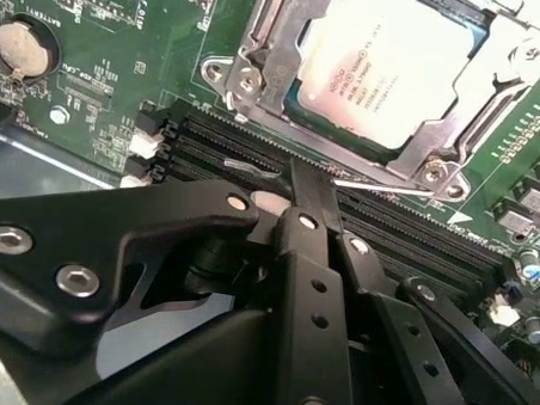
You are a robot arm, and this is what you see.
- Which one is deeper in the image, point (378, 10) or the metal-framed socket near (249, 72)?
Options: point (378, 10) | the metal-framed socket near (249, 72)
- the metal-framed socket near (249, 72)
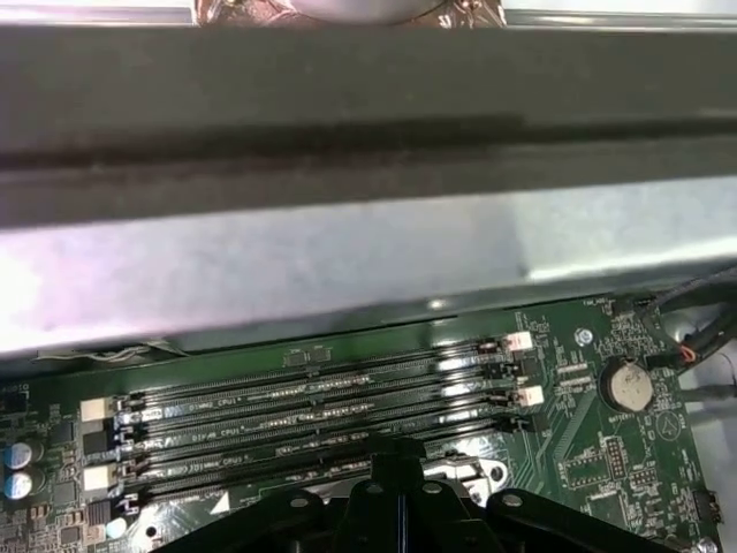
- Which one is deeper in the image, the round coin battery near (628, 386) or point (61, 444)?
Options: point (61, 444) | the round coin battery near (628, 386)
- the round coin battery near (628, 386)
